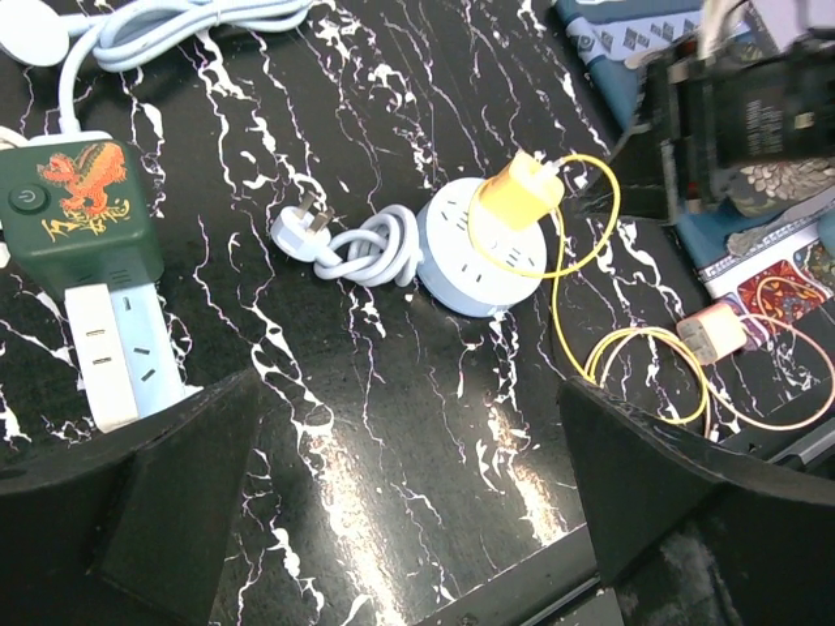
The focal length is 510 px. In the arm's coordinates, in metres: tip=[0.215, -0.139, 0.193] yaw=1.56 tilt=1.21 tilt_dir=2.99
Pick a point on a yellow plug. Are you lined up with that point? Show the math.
Yellow plug: at (526, 189)
Going straight down, the gripper lands at: (311, 437)
Offset right in the picture ≈ 0.119 m
Offset up in the picture ≈ 0.161 m
Picture right, in the arm's axes = (cos(yaw), sin(yaw)) = (cos(1.56), sin(1.56)) = (0.011, 1.000)
Picture up, in the arm's axes = (-sin(yaw), cos(yaw)) = (-1.000, 0.011)
Move = offset right × picture right + offset up × picture up = 0.119 × (0.011, 1.000) + 0.161 × (-1.000, 0.011) = (-0.160, 0.121) m
Goal = tip + move = (0.215, -0.139) + (-0.160, 0.121) = (0.055, -0.018) m
Distance to move = √((-0.160)² + 0.121²) = 0.201 m
Lined up (within 0.02 m)? 0.201 ≥ 0.02, so no
